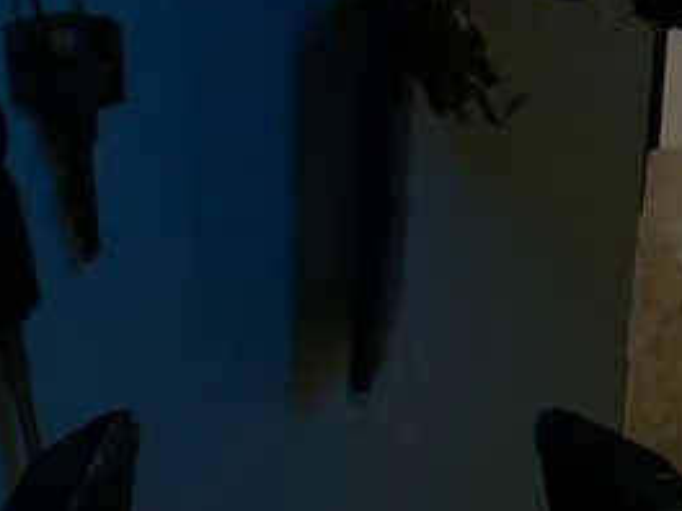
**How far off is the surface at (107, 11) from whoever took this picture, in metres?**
0.212 m

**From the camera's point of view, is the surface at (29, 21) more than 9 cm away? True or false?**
True

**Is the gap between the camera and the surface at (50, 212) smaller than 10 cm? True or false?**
False

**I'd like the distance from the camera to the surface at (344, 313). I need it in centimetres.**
28.4 cm

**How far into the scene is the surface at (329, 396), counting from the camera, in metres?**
0.285 m

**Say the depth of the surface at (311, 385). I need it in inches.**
11.0 in

